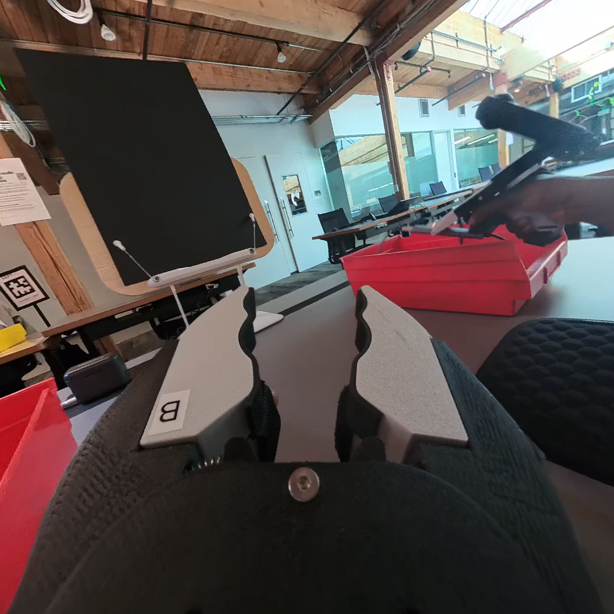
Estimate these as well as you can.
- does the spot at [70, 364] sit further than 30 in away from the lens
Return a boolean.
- True
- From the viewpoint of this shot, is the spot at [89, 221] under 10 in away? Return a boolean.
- False
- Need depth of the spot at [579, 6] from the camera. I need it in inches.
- The spot at [579, 6] sits about 159.6 in away.
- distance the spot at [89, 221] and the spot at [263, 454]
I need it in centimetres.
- The distance is about 48.7 cm.
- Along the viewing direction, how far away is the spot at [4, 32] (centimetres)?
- Roughly 255.6 cm.
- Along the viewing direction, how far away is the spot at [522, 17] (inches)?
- Looks like 169.5 in.
